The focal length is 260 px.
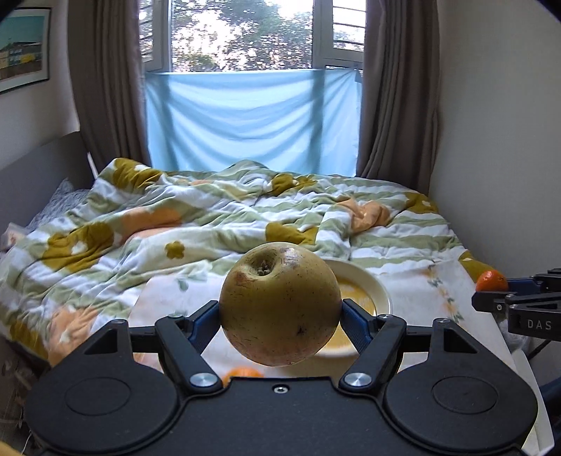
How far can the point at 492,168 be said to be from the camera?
0.74 m

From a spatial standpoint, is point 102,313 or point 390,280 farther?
point 102,313

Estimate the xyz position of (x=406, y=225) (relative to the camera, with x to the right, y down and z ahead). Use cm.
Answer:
(47.9, -7.9, 91.5)

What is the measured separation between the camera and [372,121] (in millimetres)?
1215

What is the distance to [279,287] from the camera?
115 millimetres

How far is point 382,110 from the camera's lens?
3.777 feet

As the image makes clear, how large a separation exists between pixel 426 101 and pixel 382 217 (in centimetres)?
76.1

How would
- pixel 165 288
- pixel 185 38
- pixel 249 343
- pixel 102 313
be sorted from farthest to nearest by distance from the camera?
pixel 185 38, pixel 102 313, pixel 165 288, pixel 249 343

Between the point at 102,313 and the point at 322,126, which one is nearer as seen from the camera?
the point at 102,313

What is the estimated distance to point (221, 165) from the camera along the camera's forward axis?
149.1 cm

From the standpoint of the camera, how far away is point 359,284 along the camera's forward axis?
0.42m

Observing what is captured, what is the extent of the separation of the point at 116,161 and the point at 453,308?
4.216 ft

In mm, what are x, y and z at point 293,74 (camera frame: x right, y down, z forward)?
(70, -933, 1202)

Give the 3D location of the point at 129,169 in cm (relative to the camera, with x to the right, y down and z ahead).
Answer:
(-65.2, -32.9, 95.4)

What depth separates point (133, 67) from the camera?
0.95m

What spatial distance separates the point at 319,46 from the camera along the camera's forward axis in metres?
1.10

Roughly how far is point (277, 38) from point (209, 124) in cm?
63.9

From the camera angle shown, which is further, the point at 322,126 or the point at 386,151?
the point at 322,126

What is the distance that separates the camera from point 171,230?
0.80 metres

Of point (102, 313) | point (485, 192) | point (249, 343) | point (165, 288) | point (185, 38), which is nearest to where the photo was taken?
point (249, 343)

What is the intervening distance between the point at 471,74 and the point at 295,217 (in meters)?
1.03

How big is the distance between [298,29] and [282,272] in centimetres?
152.7

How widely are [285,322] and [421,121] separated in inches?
57.28
